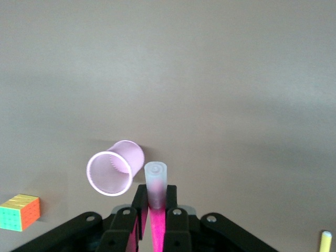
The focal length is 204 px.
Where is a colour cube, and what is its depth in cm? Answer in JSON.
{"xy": [21, 212], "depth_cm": 48.2}
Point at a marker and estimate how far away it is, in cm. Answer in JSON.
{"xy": [156, 181], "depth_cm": 14.1}
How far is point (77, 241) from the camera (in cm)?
9.8
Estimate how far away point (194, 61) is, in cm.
41.0
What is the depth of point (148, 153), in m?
0.464
